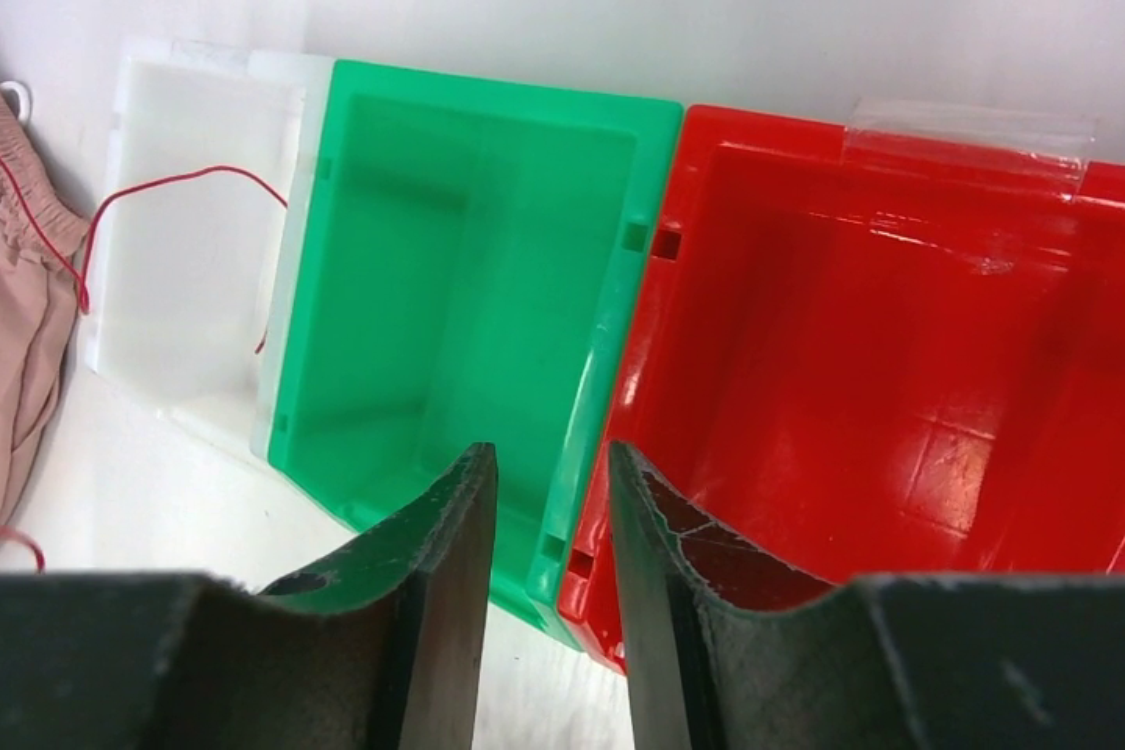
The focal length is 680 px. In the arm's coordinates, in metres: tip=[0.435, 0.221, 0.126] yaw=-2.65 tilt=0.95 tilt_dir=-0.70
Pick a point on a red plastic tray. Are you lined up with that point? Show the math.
Red plastic tray: at (921, 383)
Going straight down, the gripper lands at: (691, 413)
Error right in the image ≈ 0.076 m
Error up in the image ≈ 0.013 m
Image right, in the arm's axes = (cos(yaw), sin(yaw)) = (cos(-2.65), sin(-2.65)) = (-0.882, -0.472)
Image up, in the arm's axes = (-sin(yaw), cos(yaw)) = (0.472, -0.882)
Move = error right × image right + error up × image up = 0.076 × (-0.882, -0.472) + 0.013 × (0.472, -0.882) = (-0.061, -0.047) m
New position = tip + move = (0.435, 0.221) + (-0.061, -0.047) = (0.374, 0.174) m
Length of the move = √((-0.061)² + (-0.047)²) = 0.077 m
Lined up (within 0.02 m)? 0.077 ≥ 0.02, so no
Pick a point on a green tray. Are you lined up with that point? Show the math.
Green tray: at (492, 180)
Going straight down, the gripper lands at: (691, 413)
Error right in the image ≈ -0.081 m
Error up in the image ≈ 0.094 m
Image right, in the arm's axes = (cos(yaw), sin(yaw)) = (cos(-2.65), sin(-2.65)) = (-0.882, -0.472)
Image up, in the arm's axes = (-sin(yaw), cos(yaw)) = (0.472, -0.882)
Move = error right × image right + error up × image up = -0.081 × (-0.882, -0.472) + 0.094 × (0.472, -0.882) = (0.116, -0.045) m
New position = tip + move = (0.435, 0.221) + (0.116, -0.045) = (0.551, 0.176) m
Length of the move = √(0.116² + (-0.045)²) = 0.124 m
Lined up (within 0.02 m)? 0.124 ≥ 0.02, so no
